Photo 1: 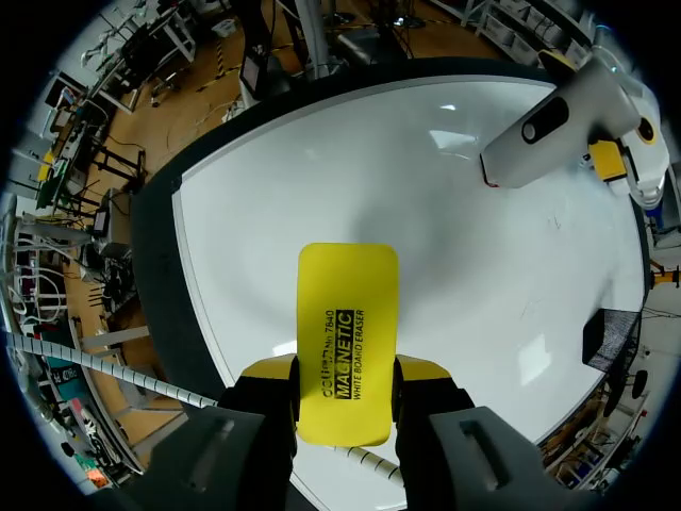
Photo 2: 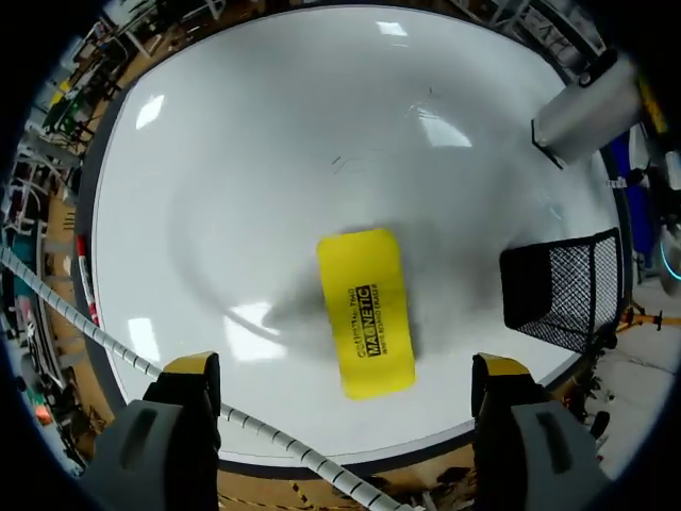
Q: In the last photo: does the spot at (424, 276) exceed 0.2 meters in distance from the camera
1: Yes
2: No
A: 2: No
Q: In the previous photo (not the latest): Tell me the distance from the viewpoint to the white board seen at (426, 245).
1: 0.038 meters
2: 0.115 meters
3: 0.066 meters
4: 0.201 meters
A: 4: 0.201 meters
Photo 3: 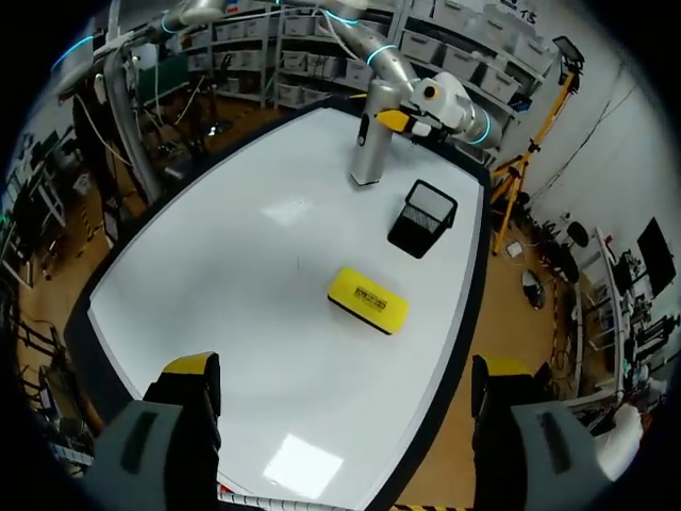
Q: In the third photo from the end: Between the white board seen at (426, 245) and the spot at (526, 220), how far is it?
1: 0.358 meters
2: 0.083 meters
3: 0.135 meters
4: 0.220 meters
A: 3: 0.135 meters
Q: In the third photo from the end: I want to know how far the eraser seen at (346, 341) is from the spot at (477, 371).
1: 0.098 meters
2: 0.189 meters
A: 2: 0.189 meters
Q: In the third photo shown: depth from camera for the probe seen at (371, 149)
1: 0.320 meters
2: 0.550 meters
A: 1: 0.320 meters
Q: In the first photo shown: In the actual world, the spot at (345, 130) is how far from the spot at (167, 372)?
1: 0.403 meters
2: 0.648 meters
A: 1: 0.403 meters
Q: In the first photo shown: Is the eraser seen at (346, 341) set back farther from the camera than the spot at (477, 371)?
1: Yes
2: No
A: 2: No
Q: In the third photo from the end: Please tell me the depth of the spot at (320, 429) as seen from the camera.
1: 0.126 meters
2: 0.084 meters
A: 2: 0.084 meters
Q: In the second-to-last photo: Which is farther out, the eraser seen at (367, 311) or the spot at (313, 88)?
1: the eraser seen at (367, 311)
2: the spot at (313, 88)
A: 2: the spot at (313, 88)
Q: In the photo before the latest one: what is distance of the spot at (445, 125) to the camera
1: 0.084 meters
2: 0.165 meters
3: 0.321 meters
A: 2: 0.165 meters
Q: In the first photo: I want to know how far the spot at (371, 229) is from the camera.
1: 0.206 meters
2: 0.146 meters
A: 1: 0.206 meters
